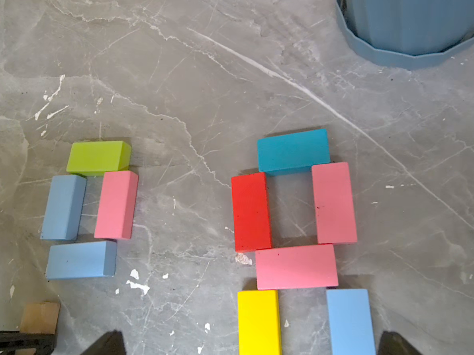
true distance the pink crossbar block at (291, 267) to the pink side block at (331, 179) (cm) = 7.1
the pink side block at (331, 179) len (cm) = 5.9
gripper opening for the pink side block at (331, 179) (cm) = 2.9
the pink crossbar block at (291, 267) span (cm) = 5.9
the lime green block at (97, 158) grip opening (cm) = 3.3
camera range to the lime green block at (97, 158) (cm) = 26.7
